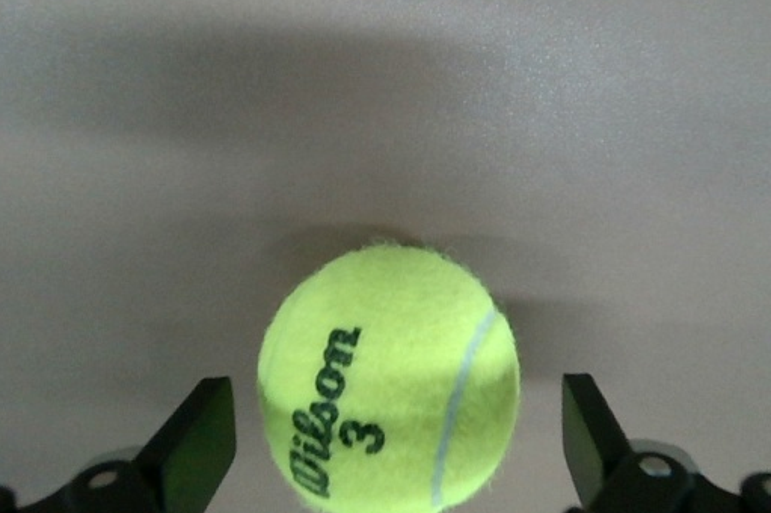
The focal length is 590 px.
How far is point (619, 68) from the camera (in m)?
0.17
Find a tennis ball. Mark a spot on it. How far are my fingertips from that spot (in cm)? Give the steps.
Where the fingertips would meet: at (398, 388), depth ≈ 16.4 cm
Tennis ball: at (391, 370), depth ≈ 12.9 cm
Forward = object depth - fingertip depth = 12.9 - 16.4 = -3.5 cm
Right of the fingertips ≈ 0.1 cm
Down from the fingertips ≈ -1.7 cm
Total distance = √(forward² + right² + down²) = √((-3.5)² + 0.1² + (-1.7)²) = 3.9 cm
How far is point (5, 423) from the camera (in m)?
0.18
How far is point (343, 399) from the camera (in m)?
0.13
